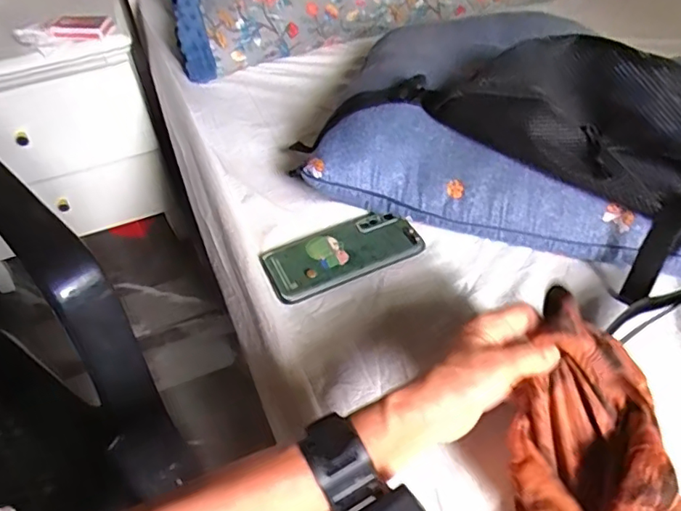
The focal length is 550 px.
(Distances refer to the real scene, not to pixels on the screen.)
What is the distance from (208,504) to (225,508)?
10 millimetres

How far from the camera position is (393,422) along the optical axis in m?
0.354

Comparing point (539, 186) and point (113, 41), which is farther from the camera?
point (113, 41)

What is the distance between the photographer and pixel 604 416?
0.372 m

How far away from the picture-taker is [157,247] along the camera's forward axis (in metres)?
1.211

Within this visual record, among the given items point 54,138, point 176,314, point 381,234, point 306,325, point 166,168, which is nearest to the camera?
point 306,325

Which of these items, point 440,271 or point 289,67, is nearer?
point 440,271

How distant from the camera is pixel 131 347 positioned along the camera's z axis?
0.482 meters

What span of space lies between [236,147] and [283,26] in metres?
0.219

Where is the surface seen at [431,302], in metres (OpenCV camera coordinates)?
(0.088, 0.045, 0.531)

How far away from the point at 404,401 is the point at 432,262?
234mm

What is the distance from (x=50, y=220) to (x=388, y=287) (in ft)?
1.022

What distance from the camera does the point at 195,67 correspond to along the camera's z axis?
2.582ft

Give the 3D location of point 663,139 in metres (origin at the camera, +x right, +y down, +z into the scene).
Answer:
(0.308, -0.110, 0.525)

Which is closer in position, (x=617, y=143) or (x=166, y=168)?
(x=617, y=143)

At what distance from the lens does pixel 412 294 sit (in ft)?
1.764

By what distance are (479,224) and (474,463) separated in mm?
239

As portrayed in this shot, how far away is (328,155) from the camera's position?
585 millimetres

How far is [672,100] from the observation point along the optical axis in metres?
0.528

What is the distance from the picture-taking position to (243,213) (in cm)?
63.1

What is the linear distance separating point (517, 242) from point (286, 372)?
26.5 centimetres

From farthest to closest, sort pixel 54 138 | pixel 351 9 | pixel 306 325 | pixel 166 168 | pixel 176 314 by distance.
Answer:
pixel 176 314 → pixel 166 168 → pixel 54 138 → pixel 351 9 → pixel 306 325

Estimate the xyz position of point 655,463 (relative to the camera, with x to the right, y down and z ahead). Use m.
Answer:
(0.193, 0.127, 0.337)
